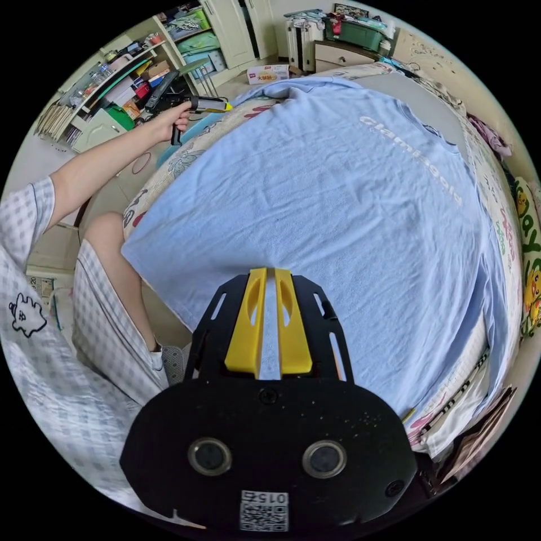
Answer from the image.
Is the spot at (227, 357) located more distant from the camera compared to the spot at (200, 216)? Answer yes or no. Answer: No.
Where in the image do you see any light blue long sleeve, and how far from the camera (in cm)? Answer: (315, 197), 21.0 cm
